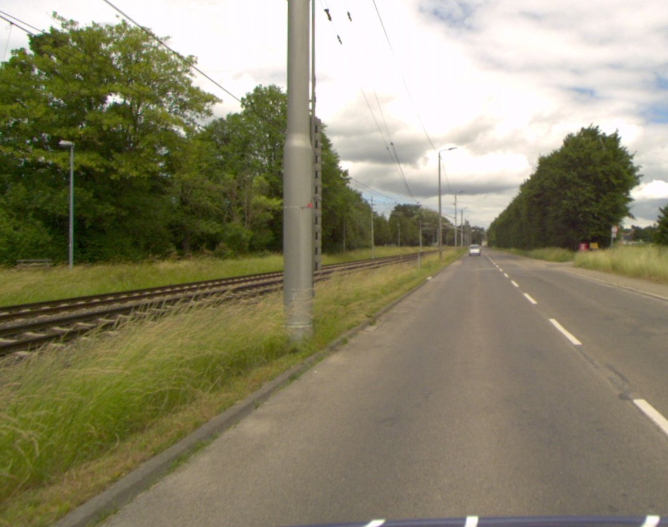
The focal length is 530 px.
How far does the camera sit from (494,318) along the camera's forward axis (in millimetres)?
11780

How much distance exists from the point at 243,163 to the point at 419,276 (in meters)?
35.7

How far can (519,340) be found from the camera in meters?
8.97

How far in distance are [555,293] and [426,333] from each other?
8452mm

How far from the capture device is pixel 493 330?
32.8 ft

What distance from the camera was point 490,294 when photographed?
56.7 ft

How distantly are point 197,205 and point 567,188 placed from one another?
33169 millimetres

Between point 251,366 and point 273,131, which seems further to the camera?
point 273,131

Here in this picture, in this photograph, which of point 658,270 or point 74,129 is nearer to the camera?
point 658,270

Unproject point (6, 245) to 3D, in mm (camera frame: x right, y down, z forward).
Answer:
(-14559, -886, 30257)

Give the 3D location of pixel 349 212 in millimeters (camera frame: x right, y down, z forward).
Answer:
(2795, -6216, 66483)

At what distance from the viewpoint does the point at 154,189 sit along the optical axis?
39.5m

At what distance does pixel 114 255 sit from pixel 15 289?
48.0 feet

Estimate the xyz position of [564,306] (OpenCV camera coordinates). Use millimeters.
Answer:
(6262, 1168, 13316)

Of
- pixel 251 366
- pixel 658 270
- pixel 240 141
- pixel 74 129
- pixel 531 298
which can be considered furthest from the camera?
pixel 240 141

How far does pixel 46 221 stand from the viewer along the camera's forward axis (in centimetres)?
3353

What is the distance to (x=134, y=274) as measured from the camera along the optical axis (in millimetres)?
28698

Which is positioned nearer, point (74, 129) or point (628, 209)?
point (74, 129)

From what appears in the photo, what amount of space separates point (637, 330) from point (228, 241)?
4646 cm

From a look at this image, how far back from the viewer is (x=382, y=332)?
35.8 ft

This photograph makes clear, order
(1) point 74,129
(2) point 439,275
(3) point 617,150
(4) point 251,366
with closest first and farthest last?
1. (4) point 251,366
2. (2) point 439,275
3. (1) point 74,129
4. (3) point 617,150

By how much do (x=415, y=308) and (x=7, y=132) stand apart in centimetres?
3299

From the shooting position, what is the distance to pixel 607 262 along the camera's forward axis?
2727cm
